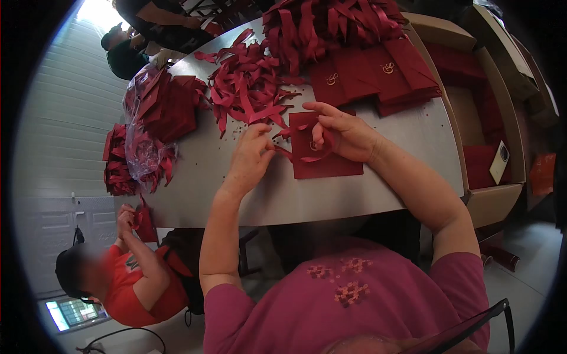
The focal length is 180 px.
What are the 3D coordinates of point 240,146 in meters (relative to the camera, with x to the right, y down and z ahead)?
(-0.093, -0.075, 0.319)

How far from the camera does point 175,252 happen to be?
2.114ft

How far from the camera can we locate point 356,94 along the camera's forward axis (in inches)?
12.15

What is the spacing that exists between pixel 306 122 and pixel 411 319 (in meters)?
0.373

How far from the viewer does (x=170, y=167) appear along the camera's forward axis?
47.1 centimetres

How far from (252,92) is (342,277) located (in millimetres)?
451

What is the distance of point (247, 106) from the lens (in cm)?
39.9

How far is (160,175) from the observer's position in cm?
49.6

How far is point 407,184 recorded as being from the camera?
0.889 ft

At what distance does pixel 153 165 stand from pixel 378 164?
0.585m

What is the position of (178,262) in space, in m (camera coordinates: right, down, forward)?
(-0.463, 0.310, 0.595)

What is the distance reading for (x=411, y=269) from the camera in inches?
8.80

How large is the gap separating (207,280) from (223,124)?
0.383 metres

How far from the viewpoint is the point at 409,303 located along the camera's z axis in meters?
0.162

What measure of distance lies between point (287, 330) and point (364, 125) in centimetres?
33.9

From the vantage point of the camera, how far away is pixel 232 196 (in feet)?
1.018

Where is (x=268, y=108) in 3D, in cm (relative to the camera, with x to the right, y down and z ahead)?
(-5.2, -18.4, 39.5)
